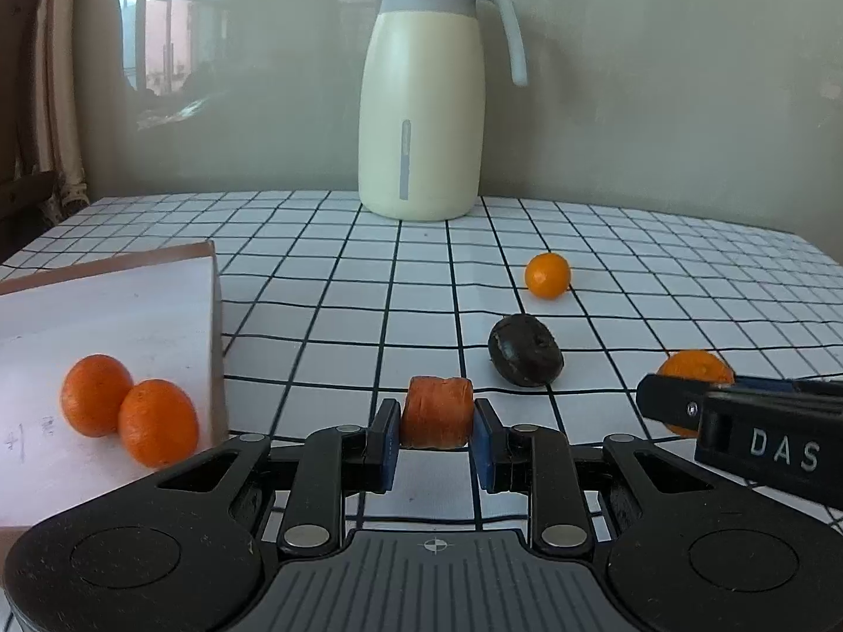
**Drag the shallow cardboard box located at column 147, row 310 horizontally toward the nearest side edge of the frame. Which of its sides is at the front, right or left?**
Left

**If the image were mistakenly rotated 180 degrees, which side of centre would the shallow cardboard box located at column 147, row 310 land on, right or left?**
Right

